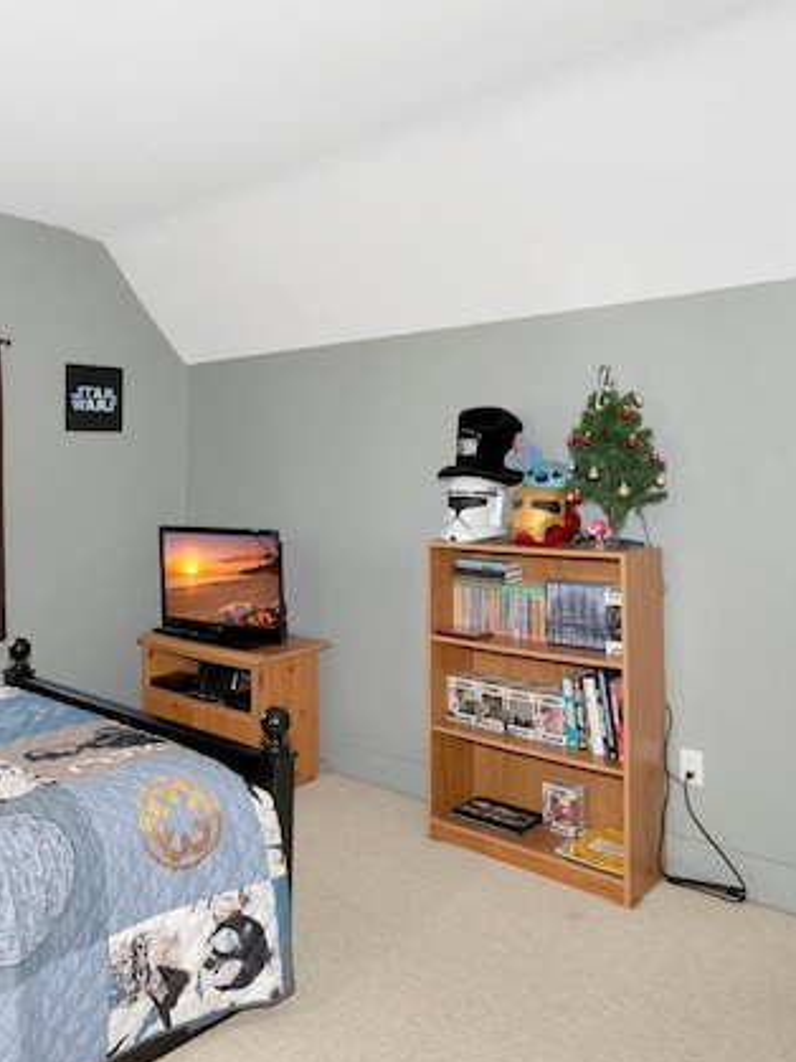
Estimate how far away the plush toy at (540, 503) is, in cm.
327.3
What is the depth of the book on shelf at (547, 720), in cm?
328.1
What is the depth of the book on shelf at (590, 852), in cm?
316.4
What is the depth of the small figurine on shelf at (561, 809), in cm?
333.6
